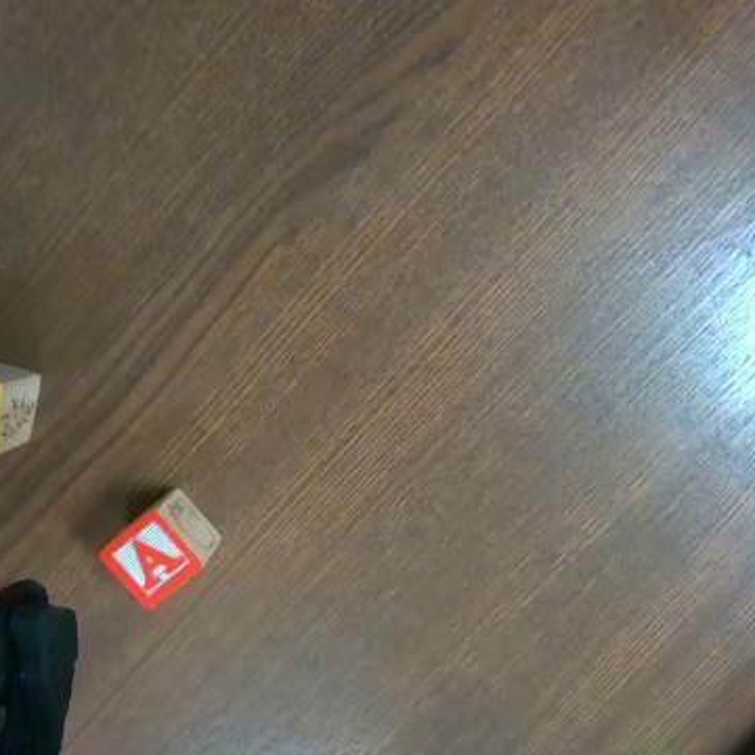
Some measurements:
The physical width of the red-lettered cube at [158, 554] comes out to 3.9 cm.
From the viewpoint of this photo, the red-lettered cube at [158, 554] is 26.3 cm away.
